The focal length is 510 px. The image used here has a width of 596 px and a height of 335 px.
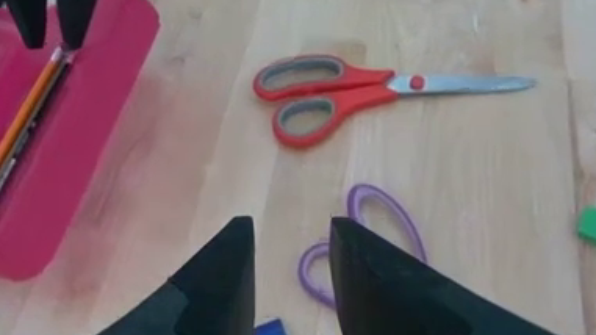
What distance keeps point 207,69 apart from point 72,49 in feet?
0.42

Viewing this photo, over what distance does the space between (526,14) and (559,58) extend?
0.05 metres

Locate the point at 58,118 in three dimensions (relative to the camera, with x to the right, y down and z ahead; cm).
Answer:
(-13.7, -2.8, 27.7)

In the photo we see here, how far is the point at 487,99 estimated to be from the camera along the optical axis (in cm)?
36.2

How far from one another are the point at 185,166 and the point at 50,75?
0.15 m

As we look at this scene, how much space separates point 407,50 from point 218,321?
1.162 feet

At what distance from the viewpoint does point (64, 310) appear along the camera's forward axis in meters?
0.31

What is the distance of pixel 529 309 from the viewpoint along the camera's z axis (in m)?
0.29

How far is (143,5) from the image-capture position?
0.34 meters

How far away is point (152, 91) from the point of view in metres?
0.39

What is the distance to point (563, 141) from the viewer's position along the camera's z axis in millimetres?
343

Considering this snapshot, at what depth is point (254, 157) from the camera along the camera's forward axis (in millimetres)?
354

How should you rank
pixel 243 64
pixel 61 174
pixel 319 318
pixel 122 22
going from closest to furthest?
pixel 61 174 < pixel 319 318 < pixel 122 22 < pixel 243 64

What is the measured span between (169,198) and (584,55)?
30.8 centimetres

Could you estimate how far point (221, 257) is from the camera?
0.08 metres

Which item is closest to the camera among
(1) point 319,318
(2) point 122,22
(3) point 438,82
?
(1) point 319,318

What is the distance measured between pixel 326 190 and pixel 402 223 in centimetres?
5.2

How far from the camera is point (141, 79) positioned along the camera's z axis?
39.6 cm

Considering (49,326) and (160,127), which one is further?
(160,127)

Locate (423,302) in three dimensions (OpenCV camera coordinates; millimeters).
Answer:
(17, 18, 70)

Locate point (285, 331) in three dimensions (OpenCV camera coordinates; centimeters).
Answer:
(-0.8, 9.5, 29.7)

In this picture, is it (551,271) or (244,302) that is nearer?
(244,302)

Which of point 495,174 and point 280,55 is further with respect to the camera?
point 280,55
